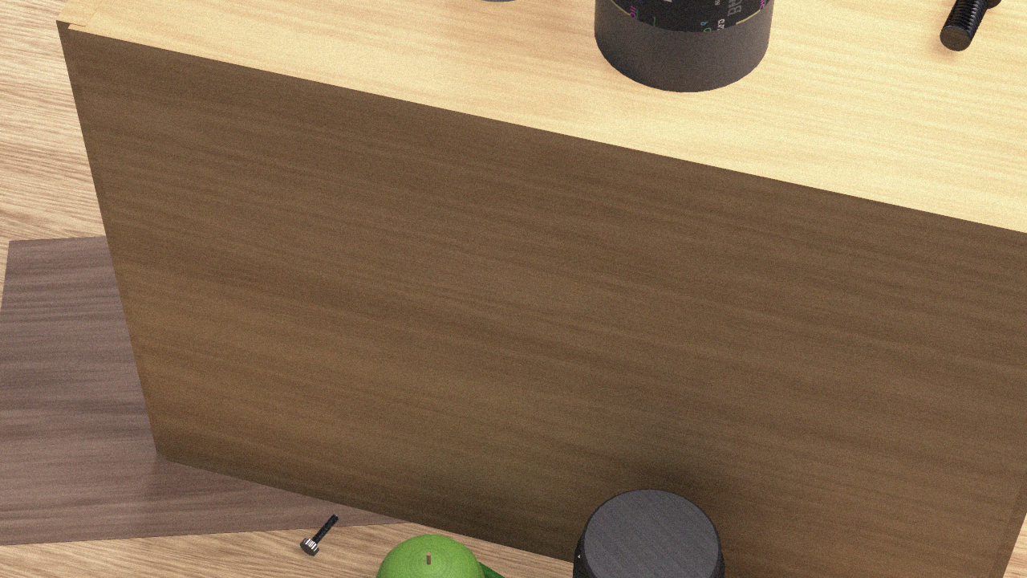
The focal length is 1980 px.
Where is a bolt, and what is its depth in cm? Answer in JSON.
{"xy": [312, 543], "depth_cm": 123.1}
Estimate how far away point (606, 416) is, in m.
1.109
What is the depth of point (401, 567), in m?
1.165
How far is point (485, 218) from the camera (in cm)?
101.1
